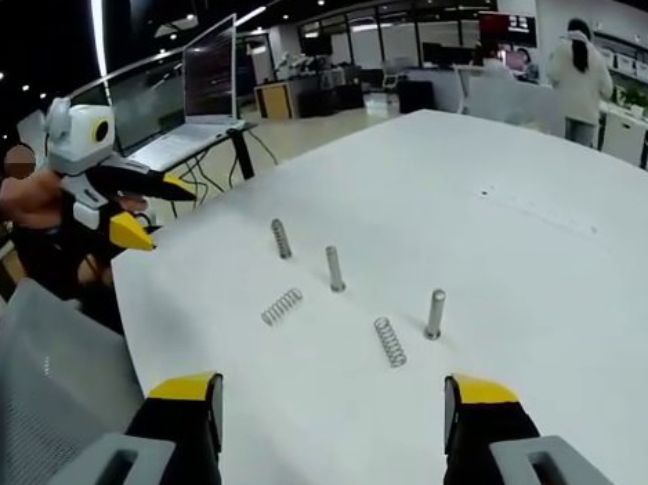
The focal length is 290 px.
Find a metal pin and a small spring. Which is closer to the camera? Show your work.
Metal pin: at (437, 301), depth ≈ 23.6 cm
Small spring: at (286, 301), depth ≈ 33.8 cm
Compare the depths: 23.6 < 33.8
Answer: metal pin
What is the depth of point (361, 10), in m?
4.549
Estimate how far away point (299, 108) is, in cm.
457.8
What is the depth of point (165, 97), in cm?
465.8
